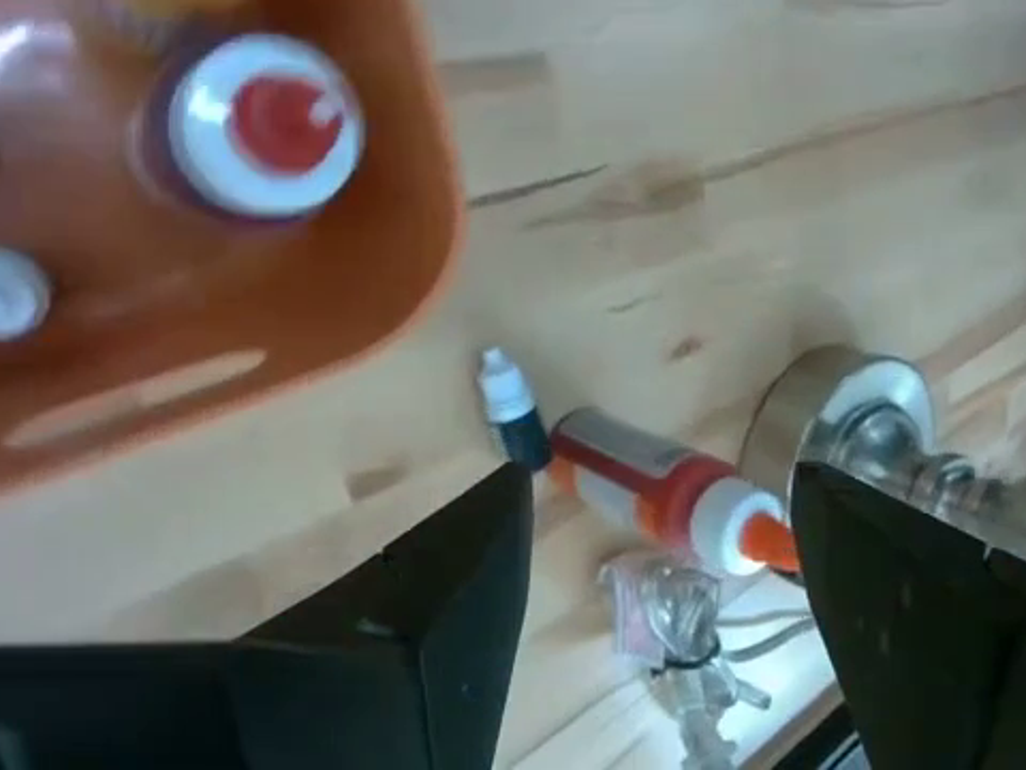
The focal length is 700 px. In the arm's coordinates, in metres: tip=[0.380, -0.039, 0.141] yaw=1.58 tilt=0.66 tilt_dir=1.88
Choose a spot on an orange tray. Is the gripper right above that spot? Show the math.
Orange tray: pixel (210, 311)
Spot straight below the gripper: (370, 369)
Offset right in the picture ≈ -0.047 m
Offset up in the picture ≈ 0.023 m
Picture right, in the arm's axes = (cos(yaw), sin(yaw)) = (cos(1.58), sin(1.58)) = (-0.009, 1.000)
Picture up, in the arm's axes = (-sin(yaw), cos(yaw)) = (-1.000, -0.009)
Move = offset right × picture right + offset up × picture up = -0.047 × (-0.009, 1.000) + 0.023 × (-1.000, -0.009) = (-0.023, -0.047) m
New position = tip + move = (0.380, -0.039) + (-0.023, -0.047) = (0.357, -0.086) m
Distance to move = √((-0.023)² + (-0.047)²) = 0.052 m
Lined up (within 0.02 m)? 0.052 ≥ 0.02, so no
